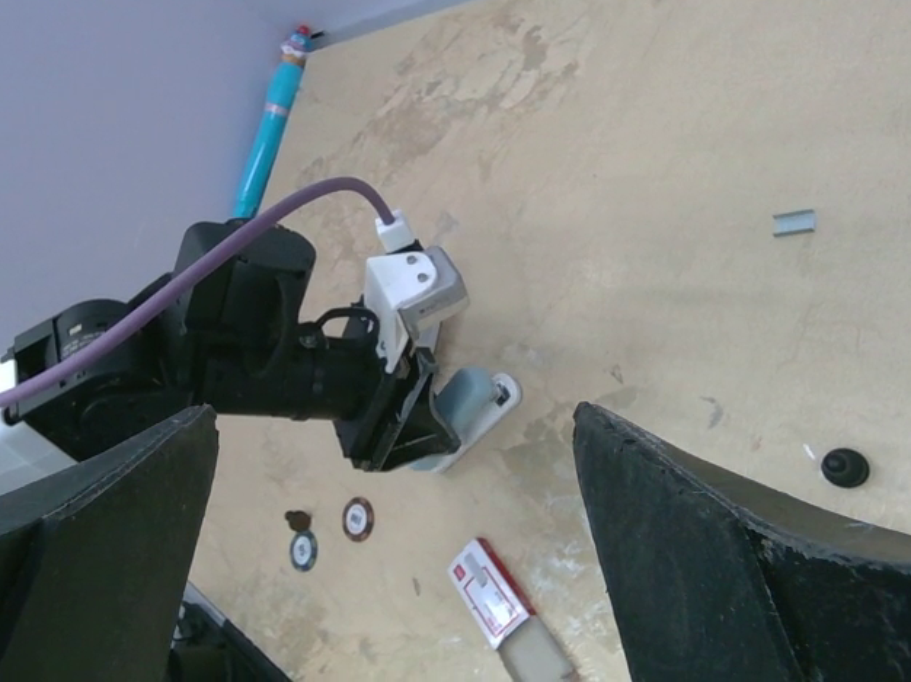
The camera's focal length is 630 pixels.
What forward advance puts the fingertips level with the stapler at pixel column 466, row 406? Approx. 20.2 cm.
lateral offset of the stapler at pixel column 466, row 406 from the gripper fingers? 5.4 cm right.
